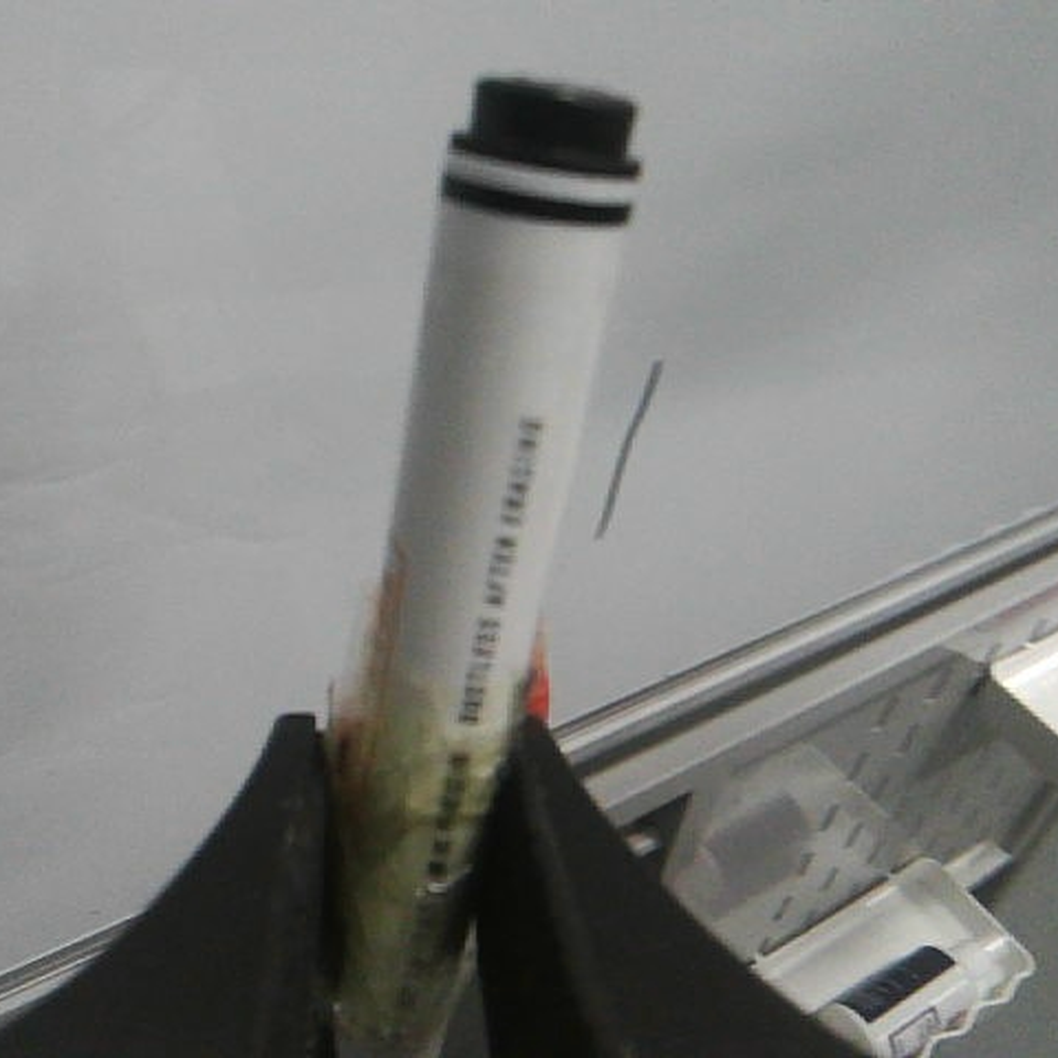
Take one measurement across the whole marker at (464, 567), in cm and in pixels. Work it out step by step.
Real span ~ 1.3 cm
Edge pixels: (388, 551), (544, 584)
Apparent span = sqrt((544 - 388)**2 + (584 - 551)**2) = 159 px
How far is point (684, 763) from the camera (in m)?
0.41
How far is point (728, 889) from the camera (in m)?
0.55
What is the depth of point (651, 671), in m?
0.35
